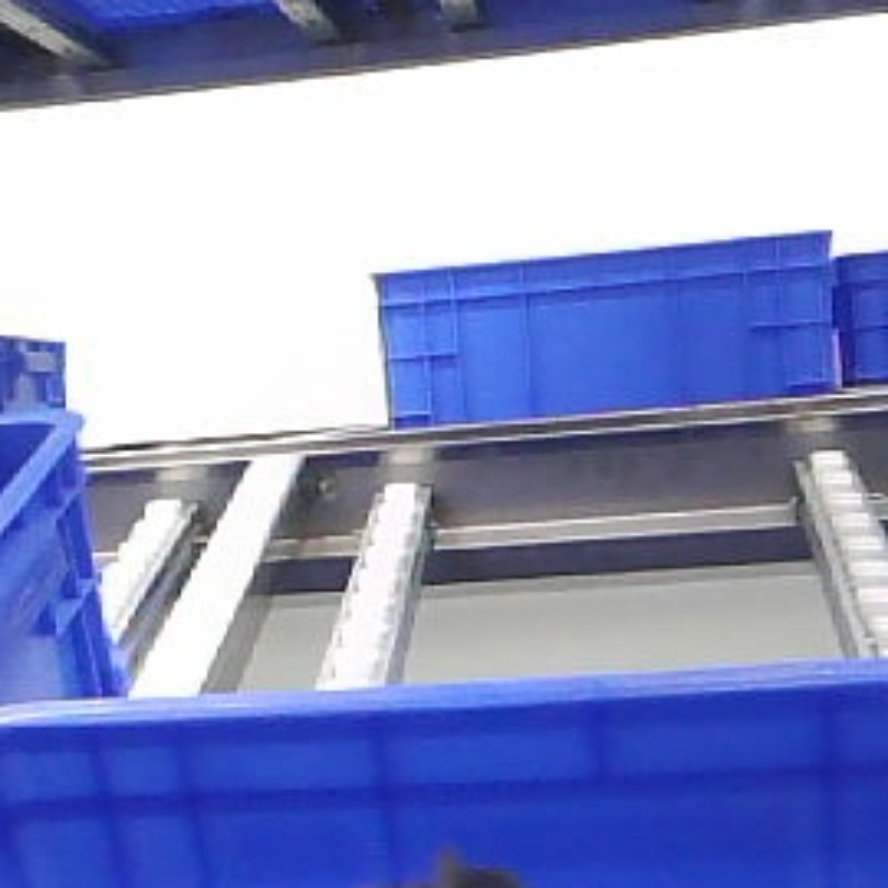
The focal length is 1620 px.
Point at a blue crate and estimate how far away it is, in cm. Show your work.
Location: (712, 320)
Edge pixels: (387, 351), (829, 312)
Apparent size = √((829 - 387)² + (351 - 312)²) = 444 px
Real size ≈ 42.8 cm
Distance from the camera = focal length · real size / apparent size = 1620 · 42.8 / 444 = 156.2 cm
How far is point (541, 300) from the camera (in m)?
1.581
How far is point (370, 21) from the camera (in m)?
2.054
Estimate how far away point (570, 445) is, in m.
1.193
